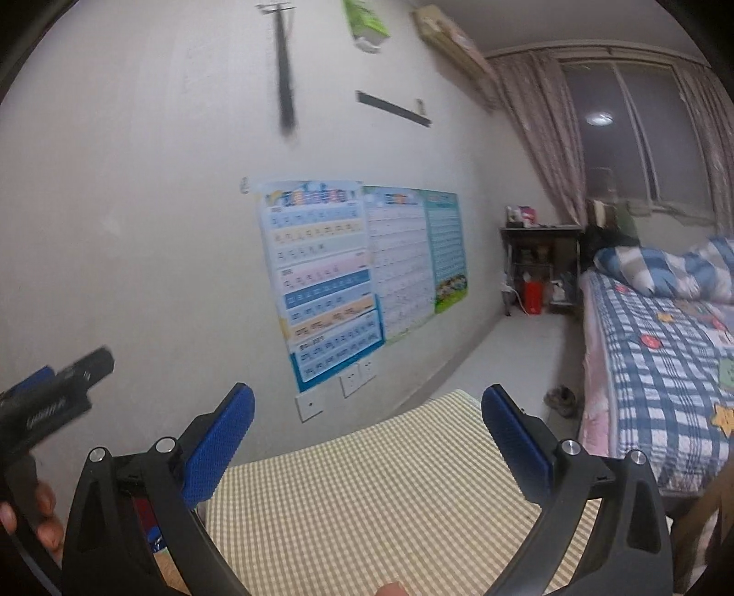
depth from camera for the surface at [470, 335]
1.70 m
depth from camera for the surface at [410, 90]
1.11 m
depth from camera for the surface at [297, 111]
0.69 m
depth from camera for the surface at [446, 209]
1.38 m
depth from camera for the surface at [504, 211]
2.23 m
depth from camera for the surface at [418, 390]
1.27 m
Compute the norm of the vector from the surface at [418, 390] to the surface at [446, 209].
0.92 m
